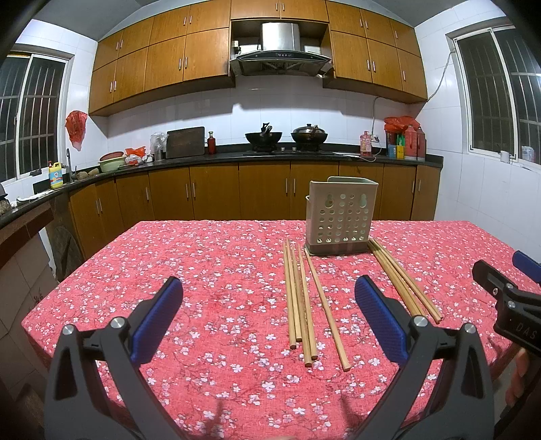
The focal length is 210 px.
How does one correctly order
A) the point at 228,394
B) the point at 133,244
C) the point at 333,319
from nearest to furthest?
1. the point at 228,394
2. the point at 333,319
3. the point at 133,244

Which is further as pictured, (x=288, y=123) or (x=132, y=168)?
(x=288, y=123)

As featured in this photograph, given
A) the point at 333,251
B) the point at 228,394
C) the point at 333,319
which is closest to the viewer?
the point at 228,394

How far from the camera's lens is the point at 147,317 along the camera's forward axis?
0.072 m

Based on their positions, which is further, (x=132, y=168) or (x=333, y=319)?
(x=132, y=168)

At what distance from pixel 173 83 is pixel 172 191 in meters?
0.992

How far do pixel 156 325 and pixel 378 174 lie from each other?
1.785 meters

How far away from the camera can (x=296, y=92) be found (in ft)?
5.886

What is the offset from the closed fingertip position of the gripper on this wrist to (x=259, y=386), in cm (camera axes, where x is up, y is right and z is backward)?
(-12.5, -1.0, -2.3)

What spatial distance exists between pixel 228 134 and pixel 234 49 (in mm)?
935

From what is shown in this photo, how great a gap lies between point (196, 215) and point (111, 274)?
1321mm

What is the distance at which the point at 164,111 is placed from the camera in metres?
1.794

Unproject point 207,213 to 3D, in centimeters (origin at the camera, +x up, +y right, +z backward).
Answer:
(6.1, -49.4, -158.6)

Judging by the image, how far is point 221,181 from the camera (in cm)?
150.7

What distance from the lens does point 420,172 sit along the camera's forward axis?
151.2 cm

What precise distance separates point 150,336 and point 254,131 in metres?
2.071

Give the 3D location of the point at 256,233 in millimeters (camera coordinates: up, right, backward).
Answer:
(-30, -32, -498)

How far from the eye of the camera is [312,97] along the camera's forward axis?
5.947ft

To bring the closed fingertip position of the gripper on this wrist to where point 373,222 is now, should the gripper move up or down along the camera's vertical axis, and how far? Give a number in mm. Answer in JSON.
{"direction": "up", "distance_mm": 29}

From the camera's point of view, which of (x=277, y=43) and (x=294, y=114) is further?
(x=294, y=114)

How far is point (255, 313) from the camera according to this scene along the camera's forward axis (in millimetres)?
255

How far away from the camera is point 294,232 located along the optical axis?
0.500 meters

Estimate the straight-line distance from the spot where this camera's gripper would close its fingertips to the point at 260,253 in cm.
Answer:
28.4

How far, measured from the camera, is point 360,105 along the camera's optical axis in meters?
1.835

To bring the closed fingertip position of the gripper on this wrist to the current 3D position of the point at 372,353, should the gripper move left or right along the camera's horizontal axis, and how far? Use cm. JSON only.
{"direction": "right", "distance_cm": 11.5}

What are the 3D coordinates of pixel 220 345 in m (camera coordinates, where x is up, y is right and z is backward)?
(-0.141, -0.056, -0.201)

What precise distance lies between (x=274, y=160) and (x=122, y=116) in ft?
6.426
